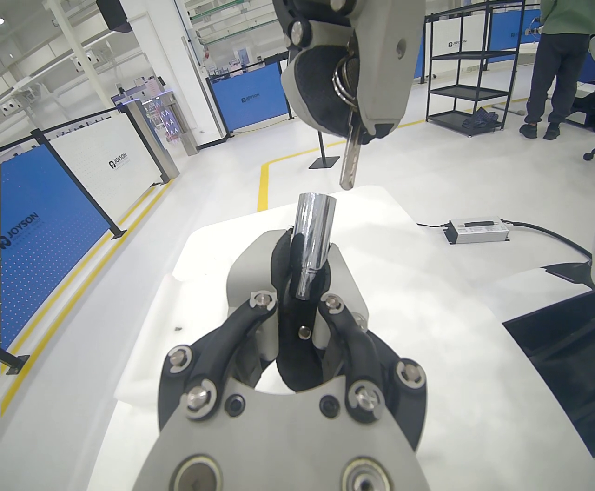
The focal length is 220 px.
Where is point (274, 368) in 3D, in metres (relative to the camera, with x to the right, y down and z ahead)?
(-0.014, 0.178, 0.331)

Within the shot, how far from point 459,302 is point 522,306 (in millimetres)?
425

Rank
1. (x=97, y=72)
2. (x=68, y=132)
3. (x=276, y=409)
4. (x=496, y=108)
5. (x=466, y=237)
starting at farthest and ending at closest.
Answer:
(x=97, y=72)
(x=496, y=108)
(x=68, y=132)
(x=466, y=237)
(x=276, y=409)

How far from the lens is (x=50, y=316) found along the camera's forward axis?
65.30 inches

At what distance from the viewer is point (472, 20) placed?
126.92 inches

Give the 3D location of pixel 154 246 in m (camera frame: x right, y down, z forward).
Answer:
(-1.224, -0.025, 2.061)

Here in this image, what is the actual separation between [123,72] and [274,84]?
3056 millimetres

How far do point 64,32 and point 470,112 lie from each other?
646.5 cm

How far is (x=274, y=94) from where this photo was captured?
4.343m

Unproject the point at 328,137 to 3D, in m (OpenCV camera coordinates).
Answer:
(0.625, -1.580, 3.112)

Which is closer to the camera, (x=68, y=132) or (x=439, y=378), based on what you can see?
(x=439, y=378)

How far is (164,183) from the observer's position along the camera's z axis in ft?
11.892

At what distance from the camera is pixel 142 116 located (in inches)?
124.02

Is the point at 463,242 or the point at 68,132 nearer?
the point at 463,242

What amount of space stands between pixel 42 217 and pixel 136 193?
1.326m

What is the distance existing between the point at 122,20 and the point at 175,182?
2.888m

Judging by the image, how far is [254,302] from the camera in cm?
8.7

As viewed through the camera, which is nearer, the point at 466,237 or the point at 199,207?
the point at 466,237

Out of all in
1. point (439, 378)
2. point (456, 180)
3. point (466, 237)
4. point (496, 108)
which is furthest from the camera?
point (496, 108)

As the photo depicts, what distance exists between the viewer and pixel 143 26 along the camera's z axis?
133.26 inches

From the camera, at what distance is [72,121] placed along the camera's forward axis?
7.139 ft

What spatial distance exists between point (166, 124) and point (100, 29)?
2.057 metres

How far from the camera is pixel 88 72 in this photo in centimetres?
383.2
